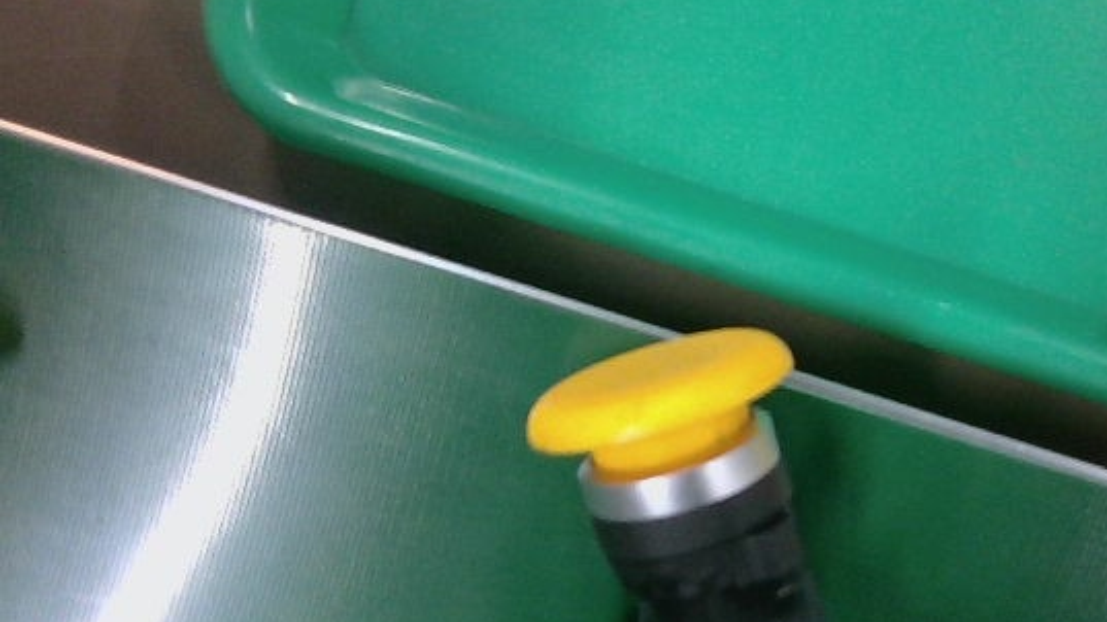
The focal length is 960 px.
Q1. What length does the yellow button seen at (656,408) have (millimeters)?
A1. Around 38 millimeters.

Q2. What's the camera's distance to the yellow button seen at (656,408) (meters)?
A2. Around 0.127 meters.

